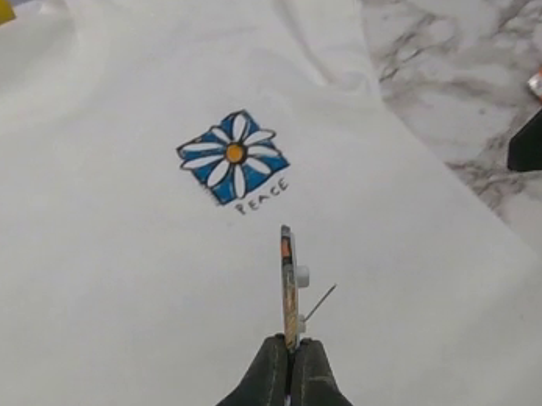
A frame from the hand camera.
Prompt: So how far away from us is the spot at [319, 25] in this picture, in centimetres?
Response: Around 62.4 centimetres.

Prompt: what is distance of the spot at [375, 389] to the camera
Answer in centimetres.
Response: Around 41.9 centimetres.

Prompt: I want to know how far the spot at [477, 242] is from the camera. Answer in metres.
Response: Around 0.499 metres.

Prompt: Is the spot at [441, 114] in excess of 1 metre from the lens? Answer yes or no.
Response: No.

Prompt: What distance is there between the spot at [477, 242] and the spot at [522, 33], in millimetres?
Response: Around 283 millimetres.

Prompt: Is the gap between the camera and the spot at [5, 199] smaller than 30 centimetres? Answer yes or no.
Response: No.

